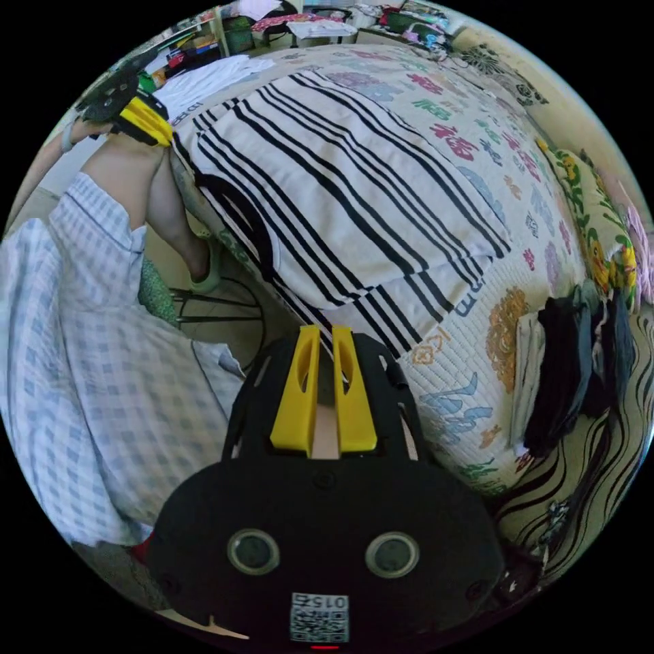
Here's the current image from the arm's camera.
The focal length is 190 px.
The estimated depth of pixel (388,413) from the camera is 67 mm.
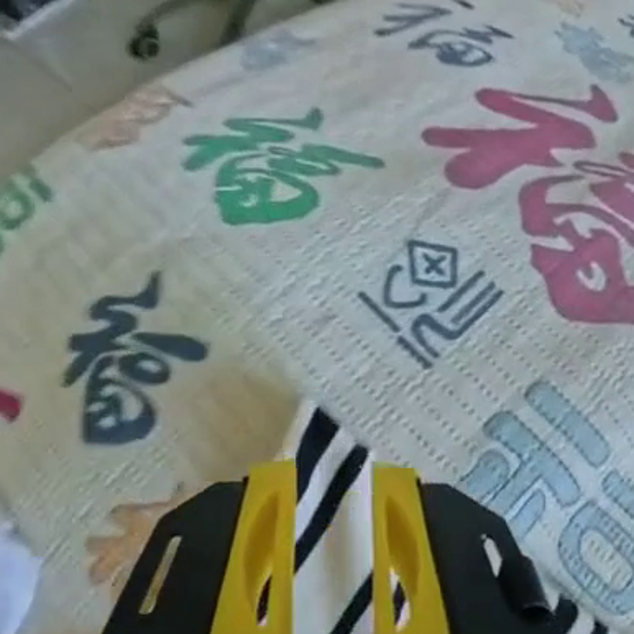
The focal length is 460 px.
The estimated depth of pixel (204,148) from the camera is 314 mm.
